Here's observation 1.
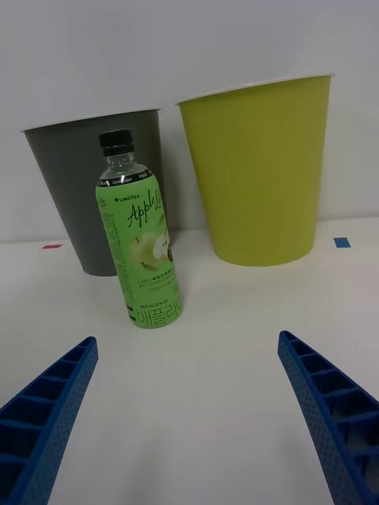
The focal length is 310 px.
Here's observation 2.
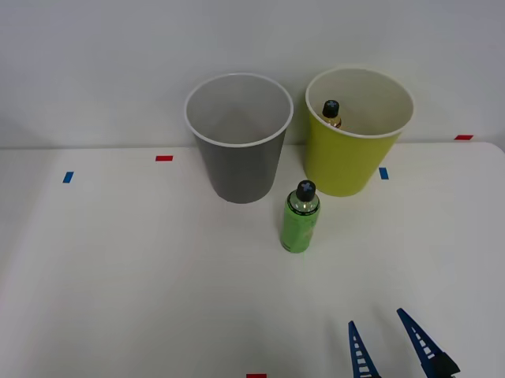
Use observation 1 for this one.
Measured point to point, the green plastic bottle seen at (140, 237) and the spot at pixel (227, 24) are 37.6 cm apart.
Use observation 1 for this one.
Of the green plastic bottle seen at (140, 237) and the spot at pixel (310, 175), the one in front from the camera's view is the green plastic bottle seen at (140, 237).
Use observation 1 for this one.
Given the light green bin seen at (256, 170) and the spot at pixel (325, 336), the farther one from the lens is the light green bin seen at (256, 170).
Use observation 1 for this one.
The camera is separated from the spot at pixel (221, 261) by 47.9 cm.
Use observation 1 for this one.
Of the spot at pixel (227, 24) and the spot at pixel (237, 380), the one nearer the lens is the spot at pixel (237, 380).
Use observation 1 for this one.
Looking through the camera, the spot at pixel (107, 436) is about 23.5 cm away.
